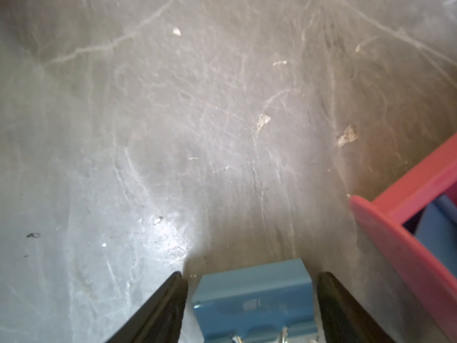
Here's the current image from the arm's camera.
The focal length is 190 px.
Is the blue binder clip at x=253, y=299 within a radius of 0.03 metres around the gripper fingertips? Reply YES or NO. YES
